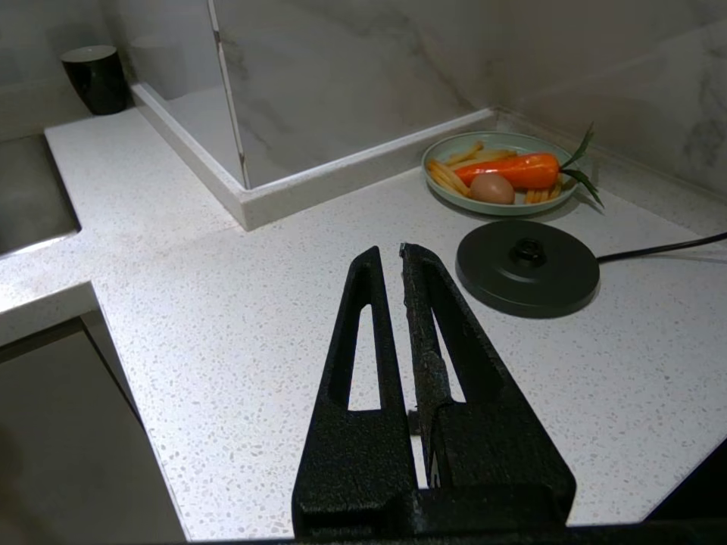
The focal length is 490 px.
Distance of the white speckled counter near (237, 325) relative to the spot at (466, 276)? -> 231 mm
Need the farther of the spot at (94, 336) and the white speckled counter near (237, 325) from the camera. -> the spot at (94, 336)
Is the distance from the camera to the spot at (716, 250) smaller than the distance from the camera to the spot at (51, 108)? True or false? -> true
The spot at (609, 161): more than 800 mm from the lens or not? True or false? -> false
